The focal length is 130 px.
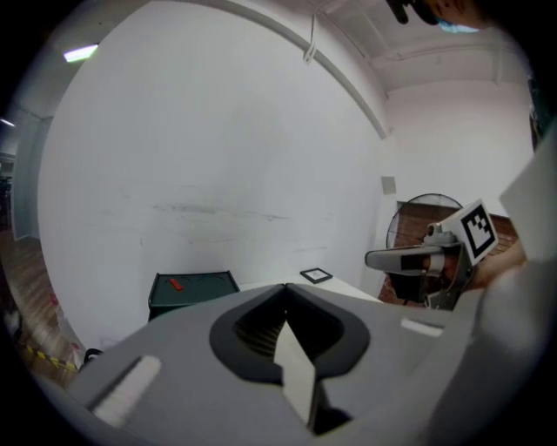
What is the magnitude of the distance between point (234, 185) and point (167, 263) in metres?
0.330

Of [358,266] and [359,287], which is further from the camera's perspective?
[359,287]

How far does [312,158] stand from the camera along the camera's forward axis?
23.01 inches

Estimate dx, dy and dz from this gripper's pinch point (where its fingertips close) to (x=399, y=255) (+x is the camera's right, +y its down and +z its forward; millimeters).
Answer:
(138, -13, 17)

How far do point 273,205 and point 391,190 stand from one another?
1.456 meters

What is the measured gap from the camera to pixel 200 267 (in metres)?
0.385

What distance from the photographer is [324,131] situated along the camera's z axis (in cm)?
60.5

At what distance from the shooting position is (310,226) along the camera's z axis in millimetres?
640

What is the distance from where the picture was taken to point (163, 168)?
0.284 metres

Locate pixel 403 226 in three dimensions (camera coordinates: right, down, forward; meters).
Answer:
(1.499, 0.047, 1.261)

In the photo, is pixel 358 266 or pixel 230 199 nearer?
pixel 230 199

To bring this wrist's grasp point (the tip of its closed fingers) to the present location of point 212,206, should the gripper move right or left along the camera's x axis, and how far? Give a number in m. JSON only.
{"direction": "left", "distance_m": 0.223}

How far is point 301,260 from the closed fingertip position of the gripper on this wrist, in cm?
55.9

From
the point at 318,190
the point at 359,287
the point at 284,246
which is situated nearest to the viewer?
the point at 284,246

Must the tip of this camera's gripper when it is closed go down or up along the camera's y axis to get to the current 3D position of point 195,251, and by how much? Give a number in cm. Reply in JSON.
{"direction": "down", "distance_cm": 3.7}

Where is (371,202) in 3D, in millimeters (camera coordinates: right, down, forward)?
(837, -191, 1070)

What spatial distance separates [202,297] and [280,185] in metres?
0.458

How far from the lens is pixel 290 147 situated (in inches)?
19.93

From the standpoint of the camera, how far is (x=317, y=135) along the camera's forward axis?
58.0 centimetres

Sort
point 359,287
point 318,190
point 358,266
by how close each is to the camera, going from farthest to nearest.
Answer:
1. point 359,287
2. point 358,266
3. point 318,190

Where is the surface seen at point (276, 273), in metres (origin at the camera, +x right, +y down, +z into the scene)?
(-0.021, 0.229, 0.565)

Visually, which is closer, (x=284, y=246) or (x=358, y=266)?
(x=284, y=246)

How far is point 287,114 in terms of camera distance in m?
0.471

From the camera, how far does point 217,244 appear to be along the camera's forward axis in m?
0.408

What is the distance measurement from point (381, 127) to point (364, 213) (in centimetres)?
98.1

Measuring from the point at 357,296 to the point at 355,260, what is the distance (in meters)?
0.624

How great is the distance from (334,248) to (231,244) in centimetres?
64.1
